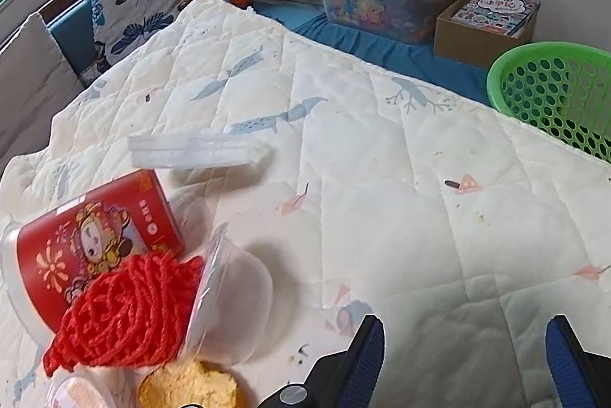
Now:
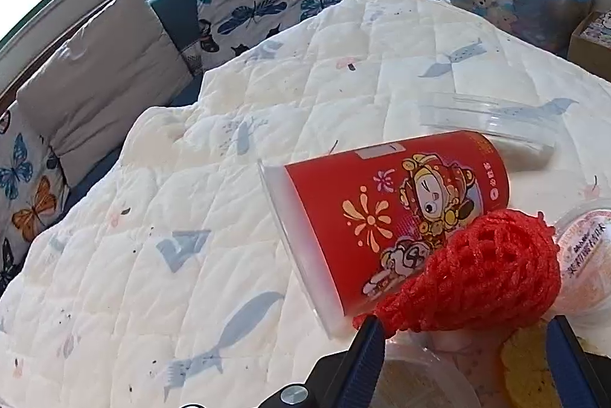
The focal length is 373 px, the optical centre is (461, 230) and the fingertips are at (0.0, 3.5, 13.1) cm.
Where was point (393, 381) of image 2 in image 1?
[84, 397]
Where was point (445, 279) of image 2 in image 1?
[72, 332]
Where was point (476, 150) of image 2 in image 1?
[136, 189]
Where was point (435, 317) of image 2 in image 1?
[80, 359]
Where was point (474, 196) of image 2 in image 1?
[131, 234]
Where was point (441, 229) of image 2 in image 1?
[106, 268]
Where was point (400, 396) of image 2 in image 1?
out of view
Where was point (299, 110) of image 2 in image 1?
[101, 151]
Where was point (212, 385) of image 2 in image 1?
[32, 397]
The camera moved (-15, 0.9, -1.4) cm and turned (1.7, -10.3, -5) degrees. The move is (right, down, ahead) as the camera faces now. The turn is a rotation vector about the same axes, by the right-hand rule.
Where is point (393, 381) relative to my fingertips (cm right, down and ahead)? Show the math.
Same point in image 1: (84, 397)
Lens distortion: too large to triangulate
Depth ≈ 14.1 cm
Right of the camera ≈ -2.8 cm
Down from the camera ≈ 6.1 cm
From the fingertips = (right, down, depth) - fingertips = (-2.8, 6.1, 14.1) - (0.0, 3.5, 13.1) = (-2.8, 2.6, 1.0) cm
Between the fingers? no
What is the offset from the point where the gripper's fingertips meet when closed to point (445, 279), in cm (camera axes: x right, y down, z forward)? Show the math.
Same point in image 1: (72, 332)
Lens distortion: too large to triangulate
Depth ≈ 13.7 cm
Right of the camera = (x - centre x) * depth / focal length = (445 - 461) * 13.7 / 373 = -0.6 cm
Down from the camera = (y - centre y) * depth / focal length = (279 - 230) * 13.7 / 373 = 1.8 cm
From the fingertips = (right, down, depth) - fingertips = (-0.6, 1.8, 13.7) - (0.0, 3.5, 13.1) = (-0.6, -1.7, 0.6) cm
Between the fingers? maybe
